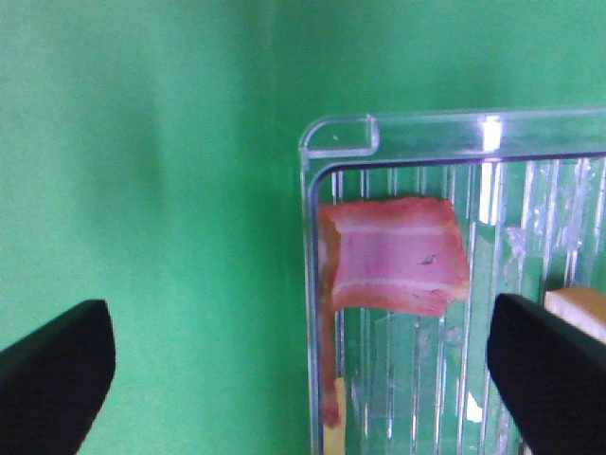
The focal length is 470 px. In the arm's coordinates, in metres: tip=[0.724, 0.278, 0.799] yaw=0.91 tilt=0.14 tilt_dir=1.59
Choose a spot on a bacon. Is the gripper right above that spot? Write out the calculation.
Bacon: at (392, 255)
Going straight down, the gripper lands at: (279, 240)
Gap right in the image ~ 0.046 m
Gap up in the image ~ -0.006 m
Image right, in the arm's axes = (cos(yaw), sin(yaw)) = (cos(0.91), sin(0.91)) = (0.614, 0.790)
Image up, in the arm's axes = (-sin(yaw), cos(yaw)) = (-0.790, 0.614)
Move = gap right * image right + gap up * image up = 0.046 * (0.614, 0.790) + (-0.006) * (-0.790, 0.614) = (0.033, 0.033) m
New position = tip + move = (0.724, 0.278) + (0.033, 0.033) = (0.757, 0.311) m
Distance to move = sqrt(0.033**2 + 0.033**2) = 0.047 m
Lined up (within 0.02 m)? 0.047 >= 0.02, so no
